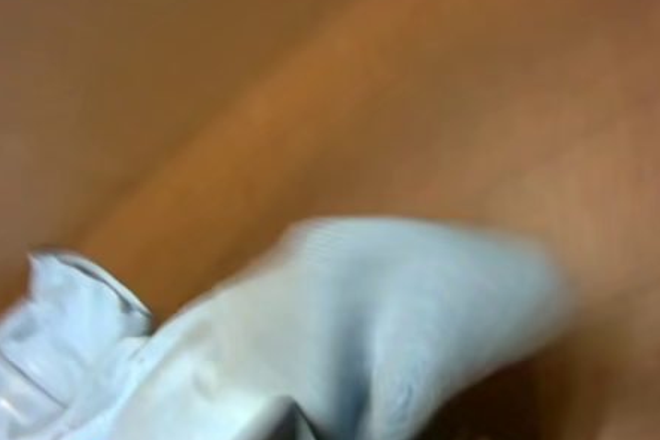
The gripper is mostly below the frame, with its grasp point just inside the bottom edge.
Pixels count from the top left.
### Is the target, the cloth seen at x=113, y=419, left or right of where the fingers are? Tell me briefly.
From what I can see, left.

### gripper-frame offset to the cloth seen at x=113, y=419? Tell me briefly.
Move the gripper 19.9cm left, 22.7cm down and 23.1cm forward.

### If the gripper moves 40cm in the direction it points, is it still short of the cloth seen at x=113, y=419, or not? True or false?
False.

